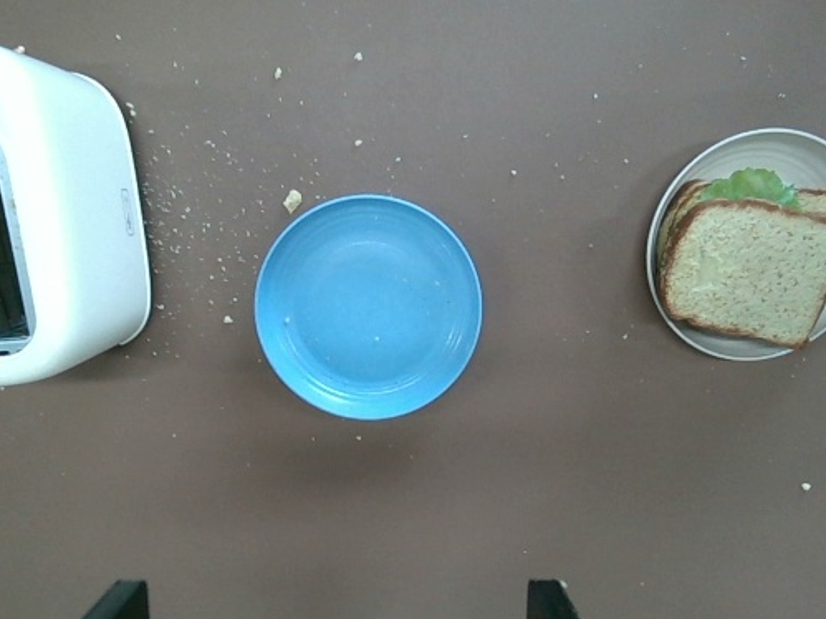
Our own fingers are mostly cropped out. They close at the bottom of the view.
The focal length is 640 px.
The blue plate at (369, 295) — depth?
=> 57.4cm
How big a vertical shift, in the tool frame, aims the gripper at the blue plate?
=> 7.6cm up
